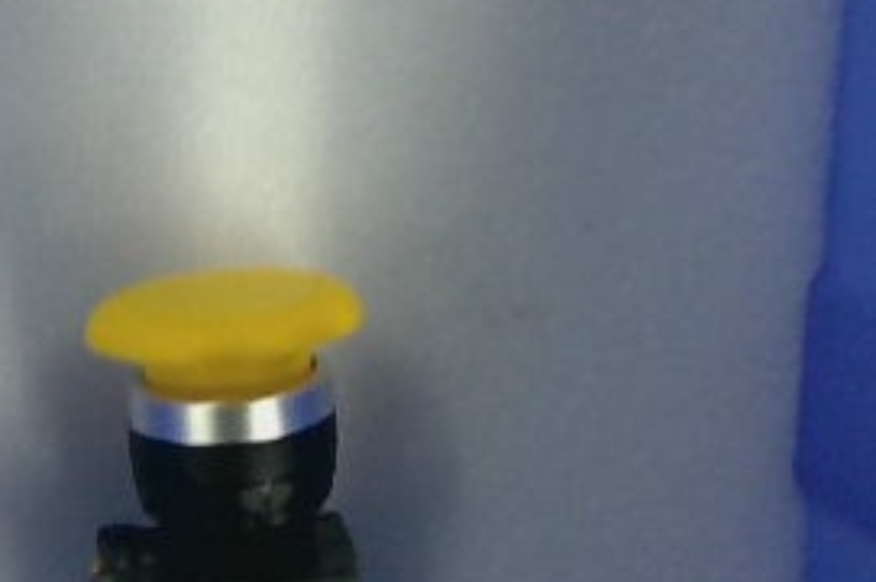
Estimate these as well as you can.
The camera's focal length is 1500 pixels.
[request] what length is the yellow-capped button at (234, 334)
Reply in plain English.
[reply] About 38 millimetres.
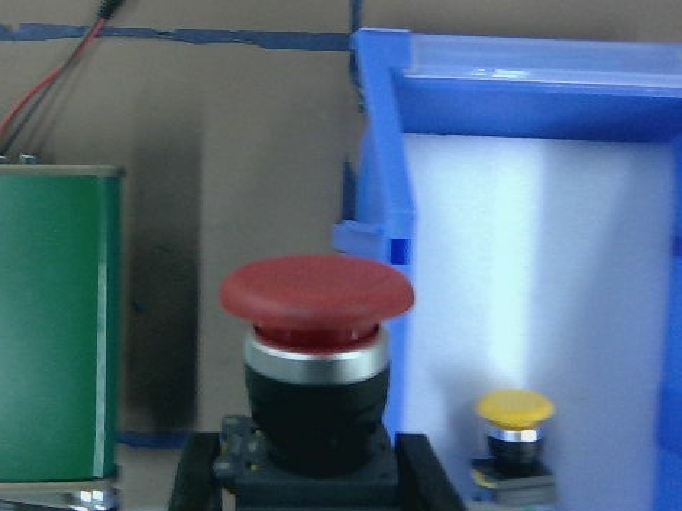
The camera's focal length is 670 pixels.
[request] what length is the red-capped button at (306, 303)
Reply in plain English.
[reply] About 40 millimetres.
